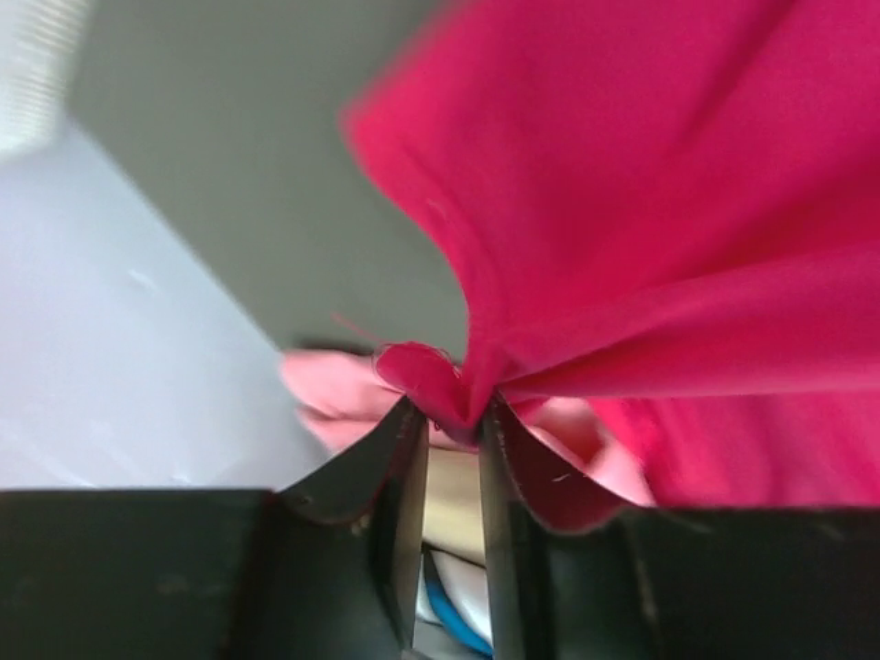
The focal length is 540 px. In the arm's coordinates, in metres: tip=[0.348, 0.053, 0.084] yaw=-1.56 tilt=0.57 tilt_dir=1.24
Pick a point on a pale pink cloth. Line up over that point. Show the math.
Pale pink cloth: at (344, 398)
Where the gripper would land: (545, 285)
Offset right in the image ~ -0.099 m
Offset up in the image ~ -0.101 m
Image right, in the arm's axes = (cos(yaw), sin(yaw)) = (cos(-1.56), sin(-1.56)) = (0.011, -1.000)
Image up, in the arm's axes = (-sin(yaw), cos(yaw)) = (1.000, 0.011)
Move = offset right * image right + offset up * image up = -0.099 * (0.011, -1.000) + (-0.101) * (1.000, 0.011) = (-0.102, 0.098) m
Goal = tip + move = (0.348, 0.053) + (-0.102, 0.098) = (0.246, 0.151) m
Length of the move = sqrt((-0.102)**2 + 0.098**2) = 0.141 m
Lined up before moving (within 0.02 m)? 0.141 >= 0.02, so no
